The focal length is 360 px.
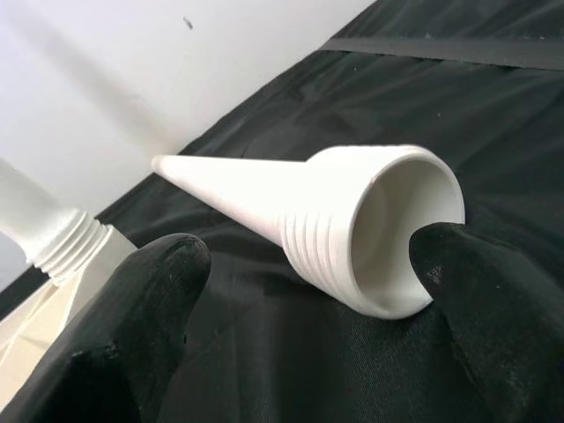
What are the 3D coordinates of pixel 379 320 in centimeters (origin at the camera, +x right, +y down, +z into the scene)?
(3.4, 4.0, 12.5)

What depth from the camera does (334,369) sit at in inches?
4.83

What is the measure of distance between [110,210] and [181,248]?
406 mm

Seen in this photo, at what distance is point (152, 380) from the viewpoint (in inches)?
2.68

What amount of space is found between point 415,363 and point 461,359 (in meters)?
0.013

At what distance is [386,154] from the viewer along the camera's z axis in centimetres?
10.1

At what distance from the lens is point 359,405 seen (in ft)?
0.359

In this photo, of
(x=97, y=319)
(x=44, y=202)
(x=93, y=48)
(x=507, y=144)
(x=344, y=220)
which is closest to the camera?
(x=97, y=319)

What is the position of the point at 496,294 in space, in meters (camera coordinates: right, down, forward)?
(0.042, 0.017, 0.069)

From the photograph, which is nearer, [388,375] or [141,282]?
[141,282]

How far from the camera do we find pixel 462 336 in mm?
82

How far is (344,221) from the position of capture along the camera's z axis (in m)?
0.090

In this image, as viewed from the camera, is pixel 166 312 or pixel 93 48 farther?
pixel 93 48

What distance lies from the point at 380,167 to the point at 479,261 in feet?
0.112

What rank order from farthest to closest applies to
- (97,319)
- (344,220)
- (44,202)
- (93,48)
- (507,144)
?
(93,48), (44,202), (507,144), (344,220), (97,319)

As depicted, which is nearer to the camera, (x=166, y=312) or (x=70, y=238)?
(x=166, y=312)

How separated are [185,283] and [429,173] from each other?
8.3cm

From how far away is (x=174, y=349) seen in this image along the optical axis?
7.8 cm

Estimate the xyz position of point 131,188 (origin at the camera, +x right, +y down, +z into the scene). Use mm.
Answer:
(-186, -23, 440)

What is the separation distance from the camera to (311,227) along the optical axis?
4.06 inches

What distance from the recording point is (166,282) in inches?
2.93

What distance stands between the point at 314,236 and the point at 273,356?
65 mm
